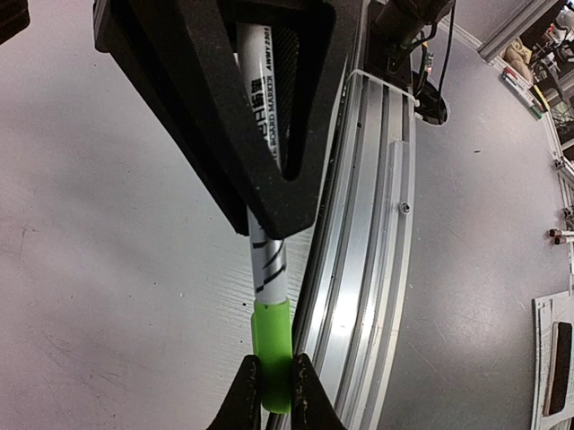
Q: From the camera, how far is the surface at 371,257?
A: about 268 mm
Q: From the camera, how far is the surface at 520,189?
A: about 379 mm
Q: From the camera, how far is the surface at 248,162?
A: about 68 mm
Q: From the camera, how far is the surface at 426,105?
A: about 364 mm
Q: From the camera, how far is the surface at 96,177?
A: about 233 mm
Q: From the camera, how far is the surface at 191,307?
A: about 225 mm
